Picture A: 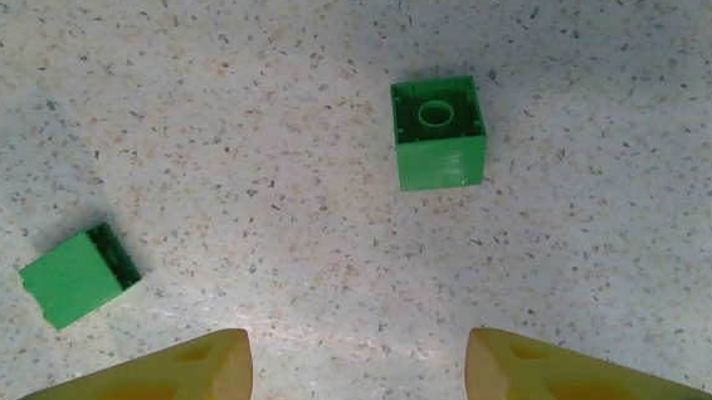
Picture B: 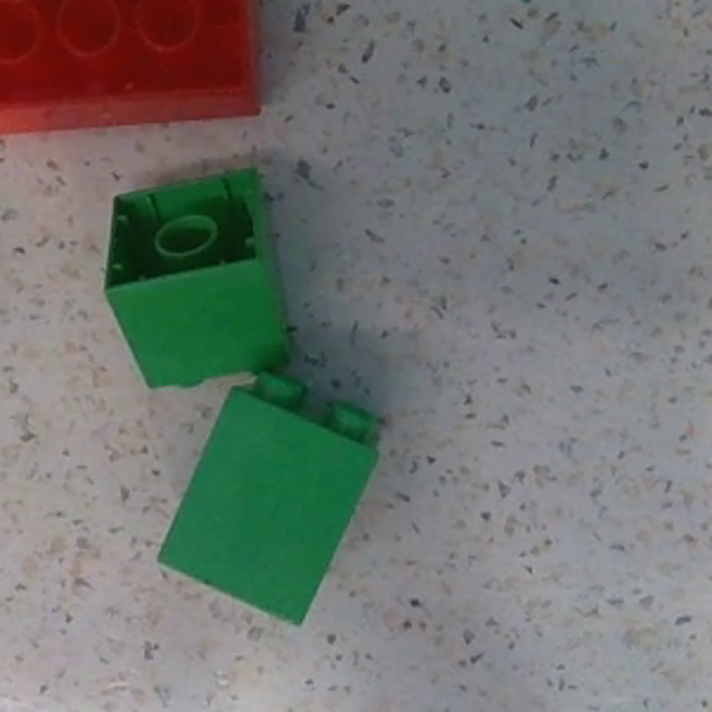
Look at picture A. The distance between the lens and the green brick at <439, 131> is 7 in.
